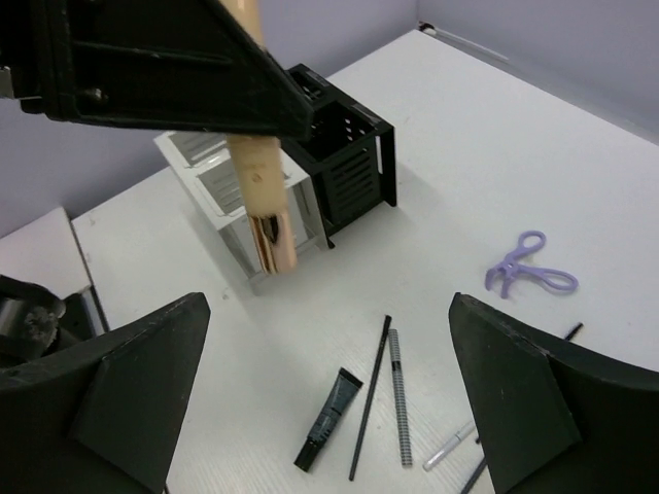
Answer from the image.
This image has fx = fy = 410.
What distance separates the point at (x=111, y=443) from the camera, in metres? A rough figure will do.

0.09 metres.

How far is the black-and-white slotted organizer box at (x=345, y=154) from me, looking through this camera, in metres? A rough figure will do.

0.42 metres.

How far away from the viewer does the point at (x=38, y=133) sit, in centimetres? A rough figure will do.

55 centimetres.

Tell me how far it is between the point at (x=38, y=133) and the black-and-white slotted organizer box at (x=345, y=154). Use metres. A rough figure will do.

0.44 metres.

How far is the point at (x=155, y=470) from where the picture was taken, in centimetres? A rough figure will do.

11 centimetres.

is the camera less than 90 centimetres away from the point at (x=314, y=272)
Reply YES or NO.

YES.

